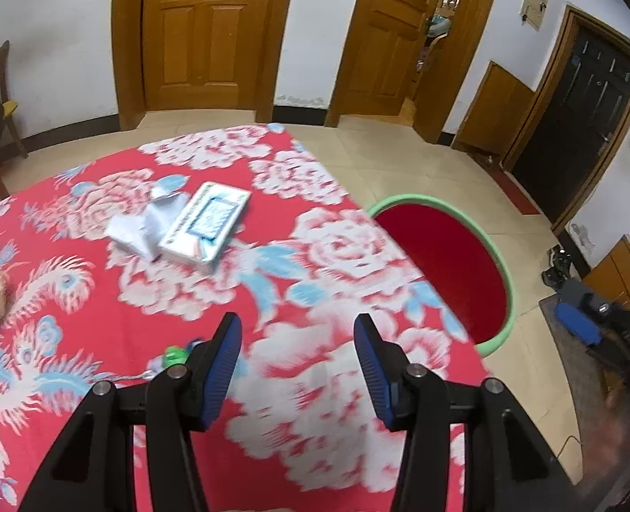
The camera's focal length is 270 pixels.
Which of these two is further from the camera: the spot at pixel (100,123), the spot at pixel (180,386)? spot at pixel (100,123)
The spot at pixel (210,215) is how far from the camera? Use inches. 8.7
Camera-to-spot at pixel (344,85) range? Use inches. 57.0
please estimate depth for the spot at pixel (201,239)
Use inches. 8.0
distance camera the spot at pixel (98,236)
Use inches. 8.0
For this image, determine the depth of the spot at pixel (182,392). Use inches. 2.6
